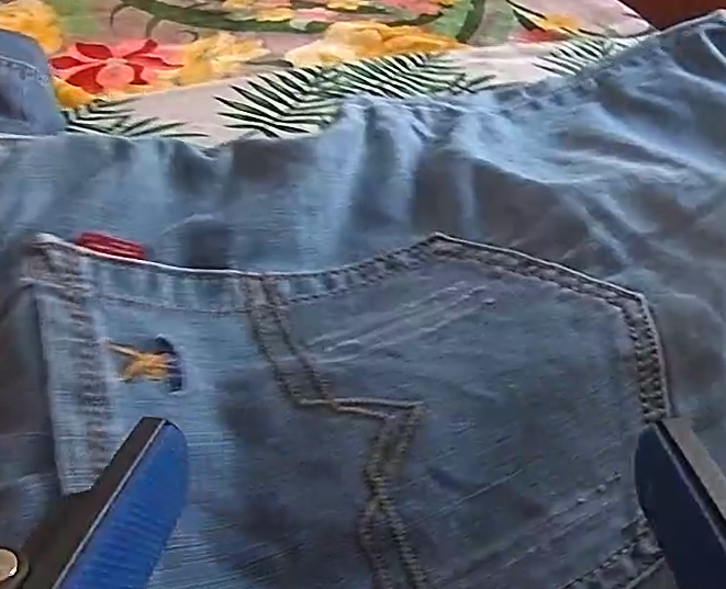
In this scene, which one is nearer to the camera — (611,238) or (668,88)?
(611,238)

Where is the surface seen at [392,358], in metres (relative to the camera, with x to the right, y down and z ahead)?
(0.008, 0.017, 0.186)

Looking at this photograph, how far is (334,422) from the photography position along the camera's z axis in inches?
6.82

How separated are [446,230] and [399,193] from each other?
0.026 meters

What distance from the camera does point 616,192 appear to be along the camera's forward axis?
0.722 ft

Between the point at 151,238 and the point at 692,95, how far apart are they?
0.264m

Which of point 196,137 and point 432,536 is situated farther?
point 196,137

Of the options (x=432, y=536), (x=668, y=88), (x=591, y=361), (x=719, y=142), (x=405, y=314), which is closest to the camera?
(x=432, y=536)

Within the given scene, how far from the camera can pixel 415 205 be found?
0.233m

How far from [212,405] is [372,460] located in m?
0.045

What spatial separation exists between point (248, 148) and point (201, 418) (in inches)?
4.17

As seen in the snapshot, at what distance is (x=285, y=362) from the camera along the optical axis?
187mm

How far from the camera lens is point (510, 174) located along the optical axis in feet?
0.773

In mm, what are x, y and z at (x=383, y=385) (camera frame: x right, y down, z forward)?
(5, 24, 180)

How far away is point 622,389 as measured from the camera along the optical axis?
0.561 feet

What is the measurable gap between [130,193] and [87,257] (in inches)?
1.27

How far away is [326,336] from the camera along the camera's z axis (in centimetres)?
19.4

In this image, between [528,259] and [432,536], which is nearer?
[432,536]

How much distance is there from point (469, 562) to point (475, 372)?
5.2 centimetres

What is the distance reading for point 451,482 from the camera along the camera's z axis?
16.1 cm

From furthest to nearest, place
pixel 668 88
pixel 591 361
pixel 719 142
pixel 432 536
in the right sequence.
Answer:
pixel 668 88, pixel 719 142, pixel 591 361, pixel 432 536

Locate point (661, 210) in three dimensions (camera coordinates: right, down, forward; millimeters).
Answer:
(100, -28, 211)

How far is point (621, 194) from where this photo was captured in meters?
0.219
